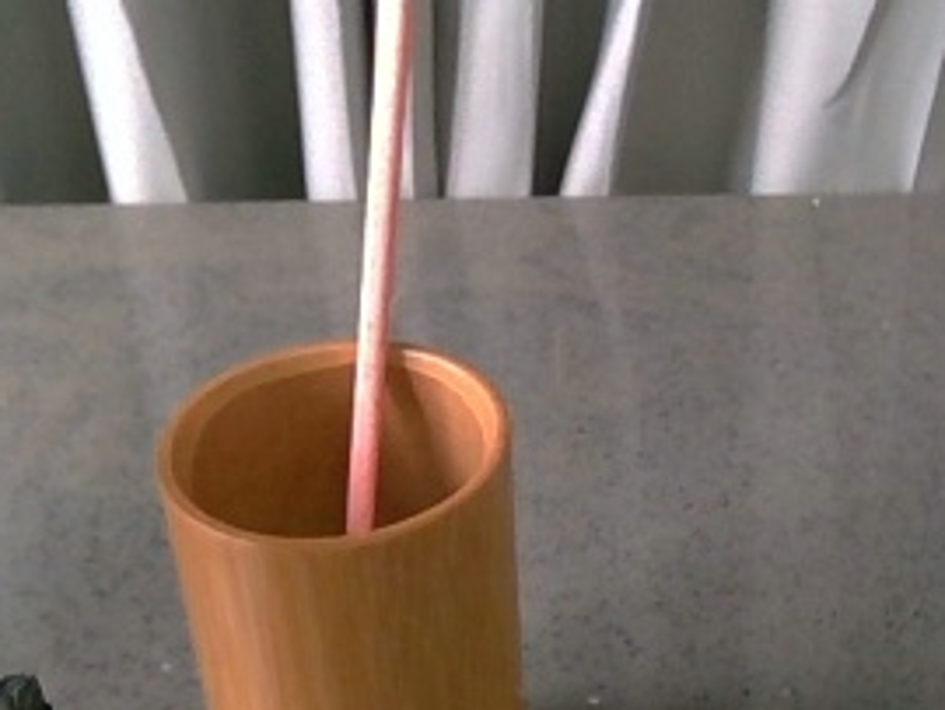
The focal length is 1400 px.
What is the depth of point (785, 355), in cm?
58.3
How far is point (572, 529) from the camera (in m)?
0.491
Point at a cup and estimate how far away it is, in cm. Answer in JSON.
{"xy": [355, 655], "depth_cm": 30.1}
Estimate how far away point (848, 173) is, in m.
0.698
